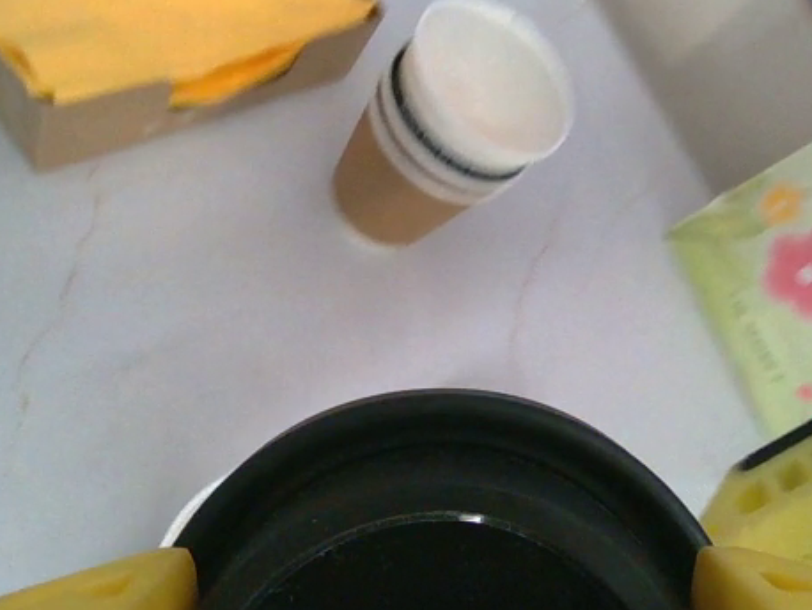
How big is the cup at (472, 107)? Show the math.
Actual span ≈ 14.0 cm
Opposite edges: (383, 242), (529, 22)
Apparent span = sqrt((529 - 383)^2 + (242 - 22)^2) = 264 px
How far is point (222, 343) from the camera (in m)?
0.35
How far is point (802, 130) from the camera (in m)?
0.61
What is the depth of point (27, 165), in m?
0.34
